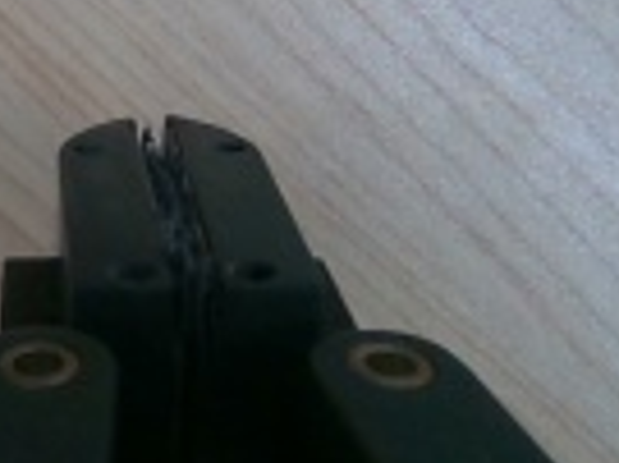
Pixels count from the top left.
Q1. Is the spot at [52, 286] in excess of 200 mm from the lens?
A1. Nope

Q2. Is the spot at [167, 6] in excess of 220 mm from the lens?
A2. Nope

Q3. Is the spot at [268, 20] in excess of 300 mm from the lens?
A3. Nope

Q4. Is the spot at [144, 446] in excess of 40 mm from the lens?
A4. Yep

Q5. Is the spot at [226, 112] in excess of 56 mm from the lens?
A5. Yep

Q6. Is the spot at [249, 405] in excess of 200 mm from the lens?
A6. Nope

